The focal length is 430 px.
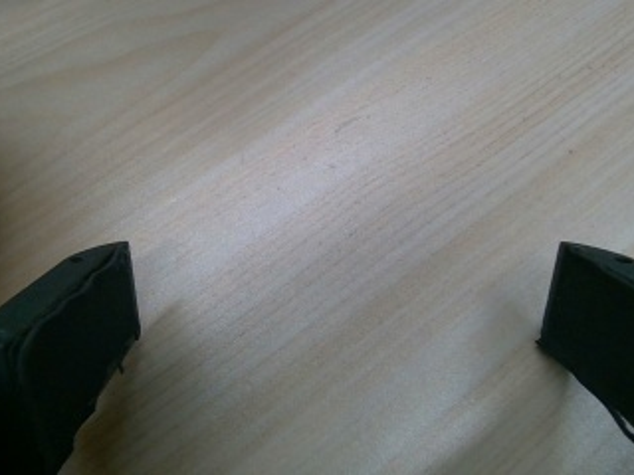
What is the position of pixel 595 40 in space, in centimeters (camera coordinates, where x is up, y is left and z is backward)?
(6.4, -9.1, -14.3)

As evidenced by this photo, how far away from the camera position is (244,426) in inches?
3.61

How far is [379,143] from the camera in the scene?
0.410 feet

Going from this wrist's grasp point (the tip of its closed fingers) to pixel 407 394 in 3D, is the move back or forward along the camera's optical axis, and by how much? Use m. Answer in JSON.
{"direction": "back", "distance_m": 0.019}

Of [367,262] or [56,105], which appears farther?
[56,105]

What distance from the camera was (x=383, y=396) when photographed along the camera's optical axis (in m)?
0.09

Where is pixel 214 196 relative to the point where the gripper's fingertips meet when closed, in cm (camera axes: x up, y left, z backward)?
(1.9, 3.3, -0.4)

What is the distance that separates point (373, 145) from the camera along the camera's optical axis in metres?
0.12

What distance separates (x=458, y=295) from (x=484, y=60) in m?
0.08

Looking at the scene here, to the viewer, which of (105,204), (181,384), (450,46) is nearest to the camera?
(181,384)

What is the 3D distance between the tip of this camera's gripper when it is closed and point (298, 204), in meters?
0.02

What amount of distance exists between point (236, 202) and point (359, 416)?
6.2cm

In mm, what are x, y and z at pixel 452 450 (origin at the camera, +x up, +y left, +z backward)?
(-44, -28, -90)

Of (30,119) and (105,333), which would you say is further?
(30,119)

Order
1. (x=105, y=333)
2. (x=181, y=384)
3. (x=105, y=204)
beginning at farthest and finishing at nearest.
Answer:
(x=105, y=204), (x=181, y=384), (x=105, y=333)

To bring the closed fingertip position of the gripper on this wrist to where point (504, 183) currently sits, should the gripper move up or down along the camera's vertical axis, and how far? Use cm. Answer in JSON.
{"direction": "up", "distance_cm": 2.2}

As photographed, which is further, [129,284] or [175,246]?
[175,246]

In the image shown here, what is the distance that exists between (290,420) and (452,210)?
0.07 m

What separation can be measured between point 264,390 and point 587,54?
0.14 meters

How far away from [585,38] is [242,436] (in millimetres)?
159

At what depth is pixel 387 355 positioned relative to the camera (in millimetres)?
98

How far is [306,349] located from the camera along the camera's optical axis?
0.10 metres

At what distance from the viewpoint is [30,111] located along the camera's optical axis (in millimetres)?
132

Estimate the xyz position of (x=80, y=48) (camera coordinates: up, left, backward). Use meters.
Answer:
(0.065, 0.082, -0.144)

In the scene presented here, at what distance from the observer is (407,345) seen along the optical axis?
0.325 ft

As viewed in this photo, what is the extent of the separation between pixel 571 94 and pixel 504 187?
0.140 ft

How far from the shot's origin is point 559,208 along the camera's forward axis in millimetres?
115
